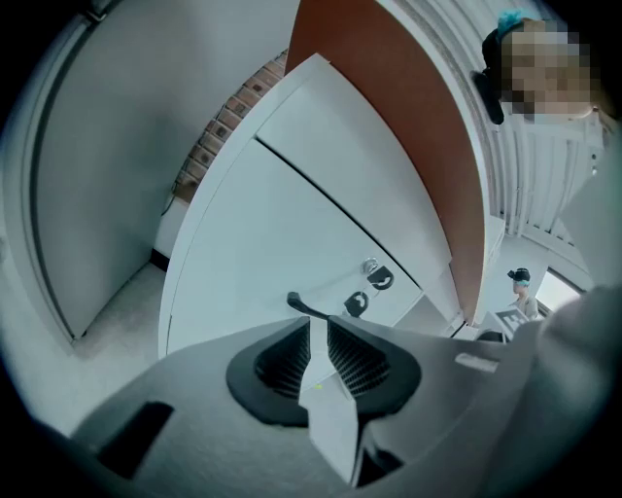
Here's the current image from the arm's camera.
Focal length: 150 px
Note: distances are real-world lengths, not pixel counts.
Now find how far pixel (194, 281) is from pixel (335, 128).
That's roughly 6.2 inches.
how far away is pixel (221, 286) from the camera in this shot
About 4.2 inches from the camera.
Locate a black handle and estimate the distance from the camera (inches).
(300, 303), 4.8 inches
